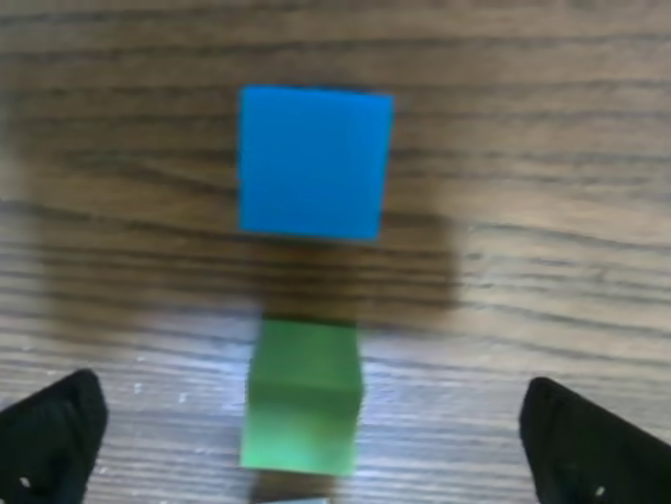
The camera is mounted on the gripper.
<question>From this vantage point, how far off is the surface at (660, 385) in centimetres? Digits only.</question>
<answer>13.4</answer>
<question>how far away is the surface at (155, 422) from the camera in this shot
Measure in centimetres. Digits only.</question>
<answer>13.1</answer>
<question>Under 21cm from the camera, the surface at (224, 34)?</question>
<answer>Yep.</answer>
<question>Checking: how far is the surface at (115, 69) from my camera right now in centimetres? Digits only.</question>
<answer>9.9</answer>
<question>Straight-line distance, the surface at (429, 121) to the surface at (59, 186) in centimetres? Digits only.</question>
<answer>8.9</answer>
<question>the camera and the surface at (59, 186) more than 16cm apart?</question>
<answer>Nope.</answer>
